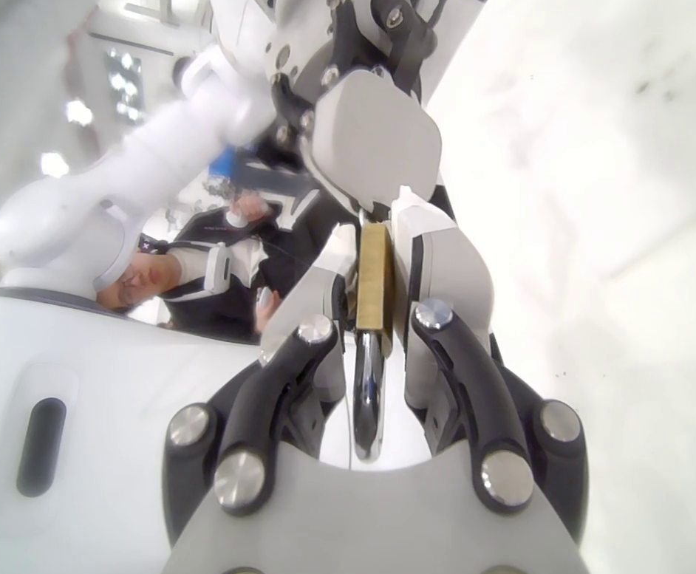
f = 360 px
Q: How far into the scene is the brass padlock seen at (372,276), counting from the camera in millimeters? Tell me briefly.
A: About 100 millimetres from the camera.
Q: Distance from pixel (537,167) to the brass padlock seen at (372,276) in millimeters? Tell me briefly.
A: The distance is about 319 millimetres.
Q: How far do you reckon pixel (300,390) is from pixel (631,83) in millimeters? Tell me briefly.
A: approx 335 millimetres
